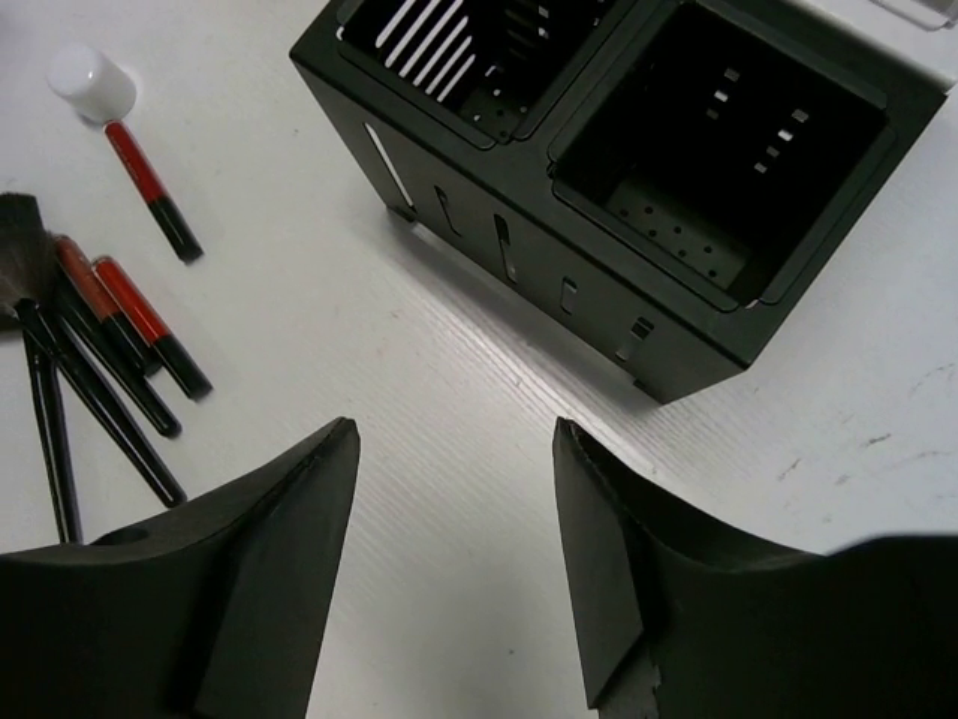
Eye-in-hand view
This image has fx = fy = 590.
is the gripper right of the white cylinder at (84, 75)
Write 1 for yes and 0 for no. 1
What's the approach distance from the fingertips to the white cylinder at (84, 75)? 257 mm
